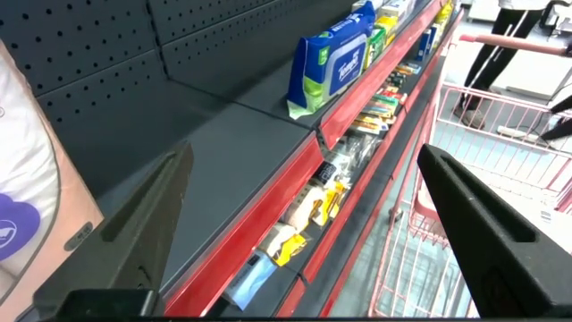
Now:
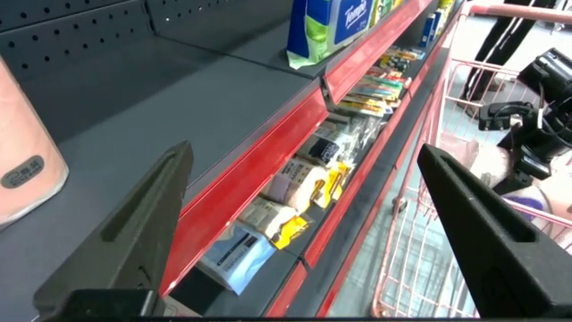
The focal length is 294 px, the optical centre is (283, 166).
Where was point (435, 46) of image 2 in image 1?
[432, 59]
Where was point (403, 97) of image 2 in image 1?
[399, 113]
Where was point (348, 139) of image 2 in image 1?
[344, 159]
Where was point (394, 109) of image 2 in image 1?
[390, 126]
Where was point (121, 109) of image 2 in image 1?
[144, 161]
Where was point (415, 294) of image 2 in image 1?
[409, 303]
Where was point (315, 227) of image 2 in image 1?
[314, 245]
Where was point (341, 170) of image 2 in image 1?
[338, 190]
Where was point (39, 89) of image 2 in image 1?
[72, 141]
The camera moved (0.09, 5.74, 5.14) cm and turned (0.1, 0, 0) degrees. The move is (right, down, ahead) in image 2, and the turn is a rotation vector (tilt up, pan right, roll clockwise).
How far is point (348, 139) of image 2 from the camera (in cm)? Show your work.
Same point in image 1: (344, 159)
Lens distortion: small
With the camera's turn undone = (344, 159) rotated by (-0.1, 0, 0) degrees = (344, 160)
Parallax in y = 160 − 139 = 21 px
Pixels from centre = 160 − 166 = -6 px
Depth = (focal length × move down − pixels from centre × move ahead) ÷ parallax = (294 × 5.74 − (-6) × 5.14) ÷ 21 = (1687.56 − (-30.84)) ÷ 21 = 1718.4 ÷ 21 = 81.8 cm
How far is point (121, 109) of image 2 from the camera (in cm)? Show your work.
Same point in image 1: (144, 161)
Lens distortion: small
With the camera's turn undone = (144, 161) rotated by (-0.1, 0, 0) degrees = (144, 162)
Parallax in y = 162 − 109 = 53 px
Pixels from centre = 162 − 166 = -4 px
Depth = (focal length × move down − pixels from centre × move ahead) ÷ parallax = (294 × 5.74 − (-4) × 5.14) ÷ 53 = (1687.56 − (-20.56)) ÷ 53 = 1708.12 ÷ 53 = 32.2 cm
